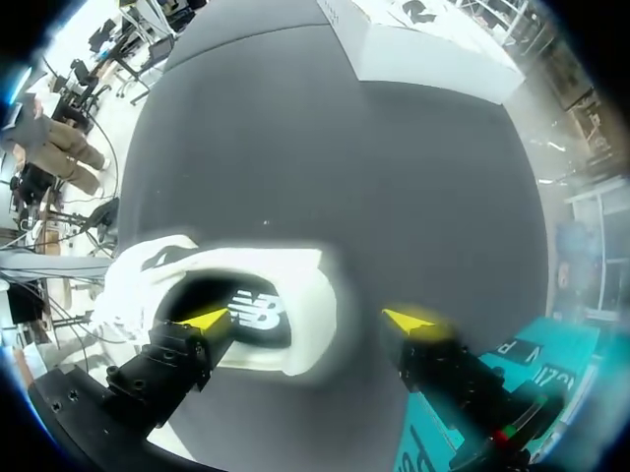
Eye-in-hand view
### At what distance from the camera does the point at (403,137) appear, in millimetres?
202 mm

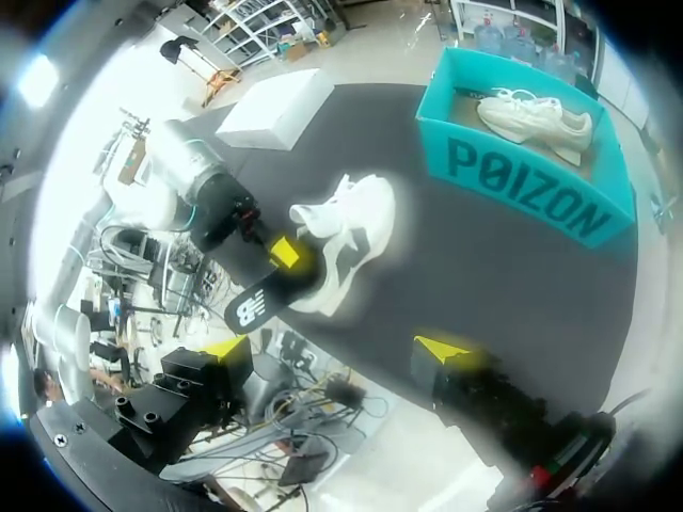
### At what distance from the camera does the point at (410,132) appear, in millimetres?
441 mm

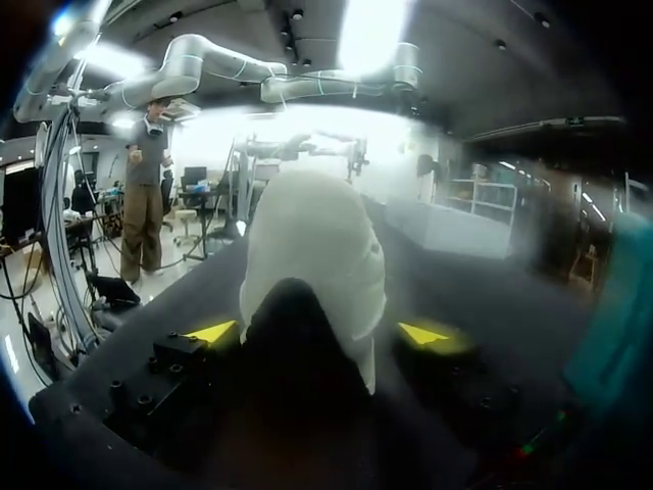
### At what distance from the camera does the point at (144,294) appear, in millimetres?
1322 mm

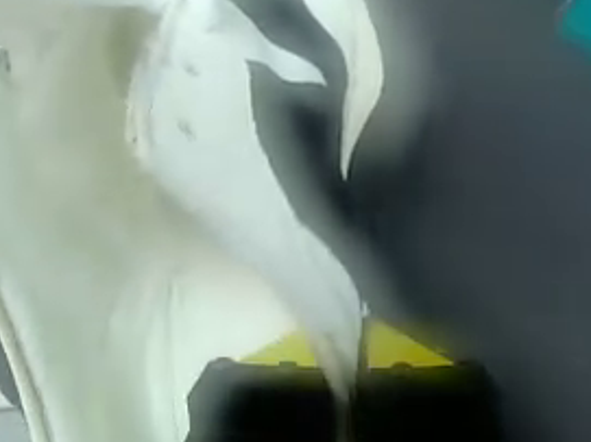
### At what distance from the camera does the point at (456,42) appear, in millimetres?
244 mm

